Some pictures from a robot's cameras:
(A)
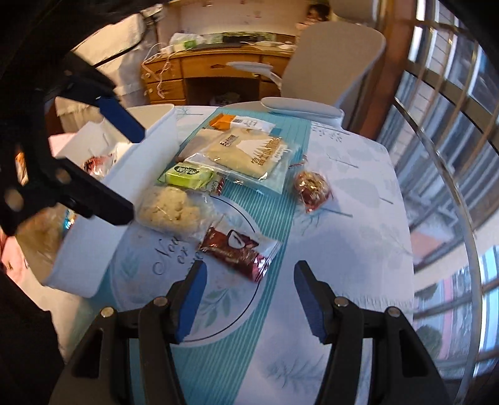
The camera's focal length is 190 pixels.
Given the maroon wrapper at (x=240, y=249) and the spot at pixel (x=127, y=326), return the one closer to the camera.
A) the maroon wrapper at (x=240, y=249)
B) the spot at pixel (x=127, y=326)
B
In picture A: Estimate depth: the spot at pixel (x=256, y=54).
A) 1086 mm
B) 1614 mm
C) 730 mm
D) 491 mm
C
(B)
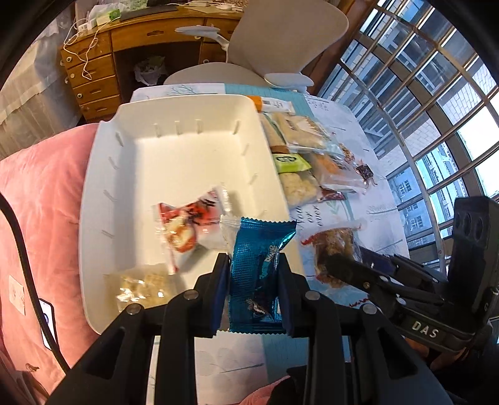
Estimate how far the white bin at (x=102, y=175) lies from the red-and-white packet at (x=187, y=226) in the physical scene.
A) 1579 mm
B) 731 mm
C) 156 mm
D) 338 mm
C
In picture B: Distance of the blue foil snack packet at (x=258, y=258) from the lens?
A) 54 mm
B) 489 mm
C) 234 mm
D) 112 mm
D
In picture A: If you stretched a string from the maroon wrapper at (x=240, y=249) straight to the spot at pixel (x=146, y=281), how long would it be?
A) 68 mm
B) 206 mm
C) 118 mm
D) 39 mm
C
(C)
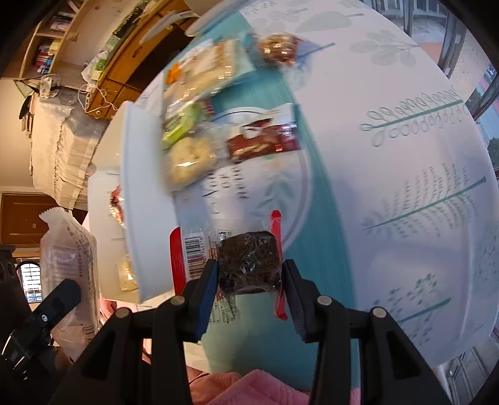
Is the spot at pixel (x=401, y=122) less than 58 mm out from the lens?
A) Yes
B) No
B
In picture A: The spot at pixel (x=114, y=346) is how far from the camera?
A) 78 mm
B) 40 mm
B
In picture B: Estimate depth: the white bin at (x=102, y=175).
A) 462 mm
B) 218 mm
B
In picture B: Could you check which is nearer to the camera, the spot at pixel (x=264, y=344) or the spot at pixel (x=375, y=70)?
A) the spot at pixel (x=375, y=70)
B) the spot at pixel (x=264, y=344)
B
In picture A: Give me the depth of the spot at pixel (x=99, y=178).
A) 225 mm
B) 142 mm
A
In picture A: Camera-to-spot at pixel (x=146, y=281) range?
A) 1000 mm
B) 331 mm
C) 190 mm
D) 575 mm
C
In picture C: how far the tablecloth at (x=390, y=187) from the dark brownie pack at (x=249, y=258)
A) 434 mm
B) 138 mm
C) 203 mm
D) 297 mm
B
